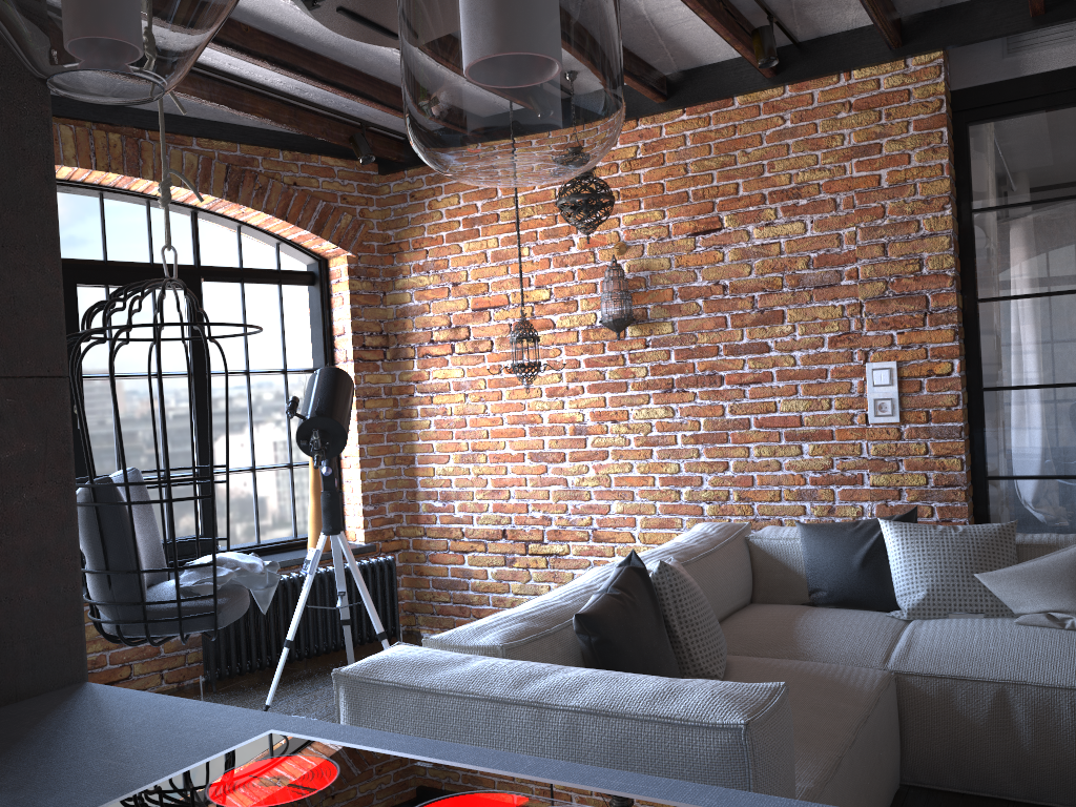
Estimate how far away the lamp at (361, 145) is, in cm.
473.1
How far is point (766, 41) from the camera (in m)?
3.627
